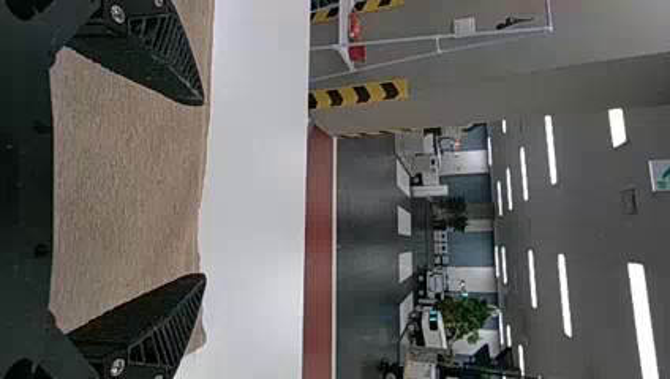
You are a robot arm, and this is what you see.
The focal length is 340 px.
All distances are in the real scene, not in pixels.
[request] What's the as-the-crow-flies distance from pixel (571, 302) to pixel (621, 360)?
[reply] 1.62 meters
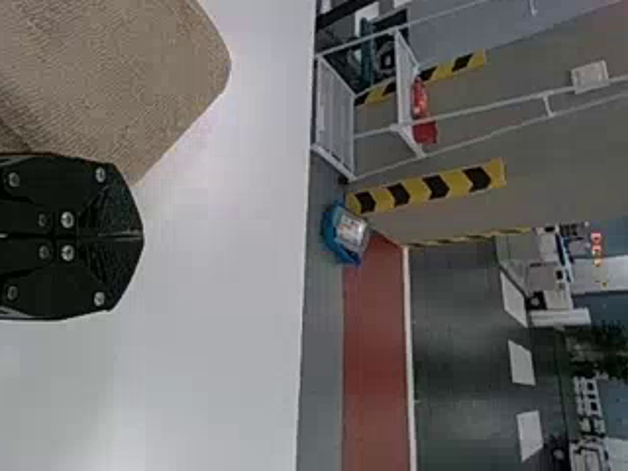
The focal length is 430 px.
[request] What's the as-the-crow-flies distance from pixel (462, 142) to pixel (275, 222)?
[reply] 1.86 meters
